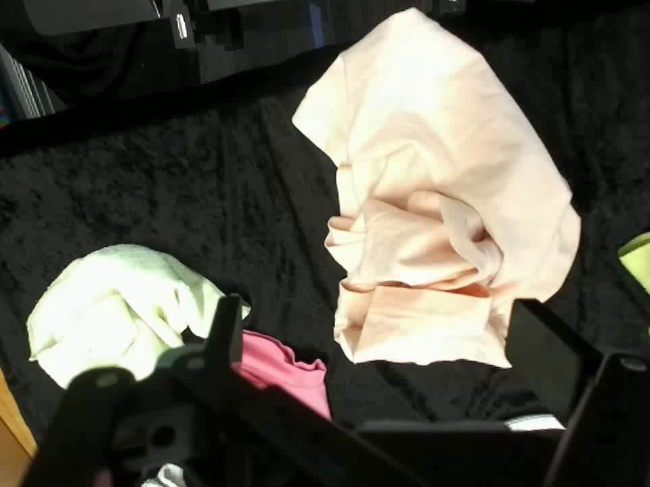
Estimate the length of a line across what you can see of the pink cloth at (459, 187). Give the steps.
True size ≈ 16.4 cm
Endpoints: (340, 210), (556, 169)
Size in pixels = √((556 - 340)² + (210 - 169)²) = 220 px
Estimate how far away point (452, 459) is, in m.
0.088
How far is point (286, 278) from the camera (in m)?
0.481
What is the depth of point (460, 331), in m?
0.362
